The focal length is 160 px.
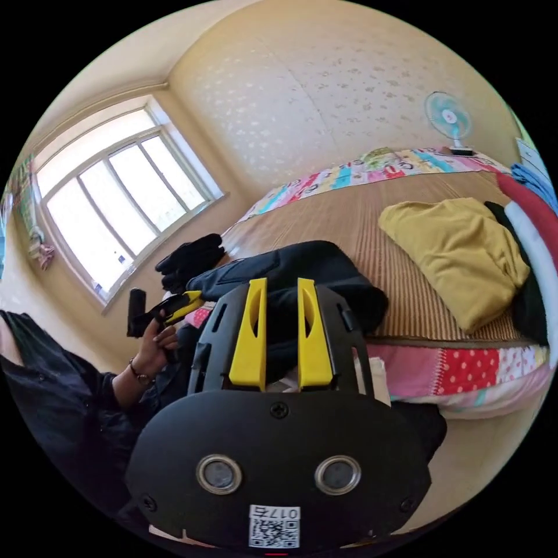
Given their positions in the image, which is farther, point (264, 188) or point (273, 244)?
point (264, 188)

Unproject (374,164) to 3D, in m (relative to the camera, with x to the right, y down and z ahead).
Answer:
(0.680, -0.870, 0.870)

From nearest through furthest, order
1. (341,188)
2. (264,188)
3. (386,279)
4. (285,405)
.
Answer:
(285,405)
(386,279)
(341,188)
(264,188)

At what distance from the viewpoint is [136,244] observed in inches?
51.83

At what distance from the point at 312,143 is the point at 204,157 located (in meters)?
1.38

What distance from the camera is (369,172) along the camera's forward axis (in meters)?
0.83

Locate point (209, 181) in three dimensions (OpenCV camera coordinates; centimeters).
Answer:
(-93.2, -136.0, 177.6)

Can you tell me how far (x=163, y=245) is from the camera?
4.599 feet

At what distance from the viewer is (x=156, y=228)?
4.791ft

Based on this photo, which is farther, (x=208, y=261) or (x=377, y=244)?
(x=208, y=261)

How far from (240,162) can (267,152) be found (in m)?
0.42

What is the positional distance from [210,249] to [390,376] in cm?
94.1

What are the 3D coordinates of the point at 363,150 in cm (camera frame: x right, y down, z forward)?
(76.7, -122.7, 107.6)

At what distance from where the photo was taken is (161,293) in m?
1.41

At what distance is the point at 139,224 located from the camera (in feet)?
4.34

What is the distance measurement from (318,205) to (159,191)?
6.282 ft

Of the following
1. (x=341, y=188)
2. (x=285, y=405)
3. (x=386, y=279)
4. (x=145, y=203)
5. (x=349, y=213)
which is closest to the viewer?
(x=285, y=405)

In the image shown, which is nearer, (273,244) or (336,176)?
(273,244)

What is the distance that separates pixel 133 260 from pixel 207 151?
1.66 metres

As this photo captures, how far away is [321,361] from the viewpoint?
0.07 meters

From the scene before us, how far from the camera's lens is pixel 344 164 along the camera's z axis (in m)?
1.25

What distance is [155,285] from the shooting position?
4.464 ft

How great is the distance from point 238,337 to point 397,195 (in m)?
0.74
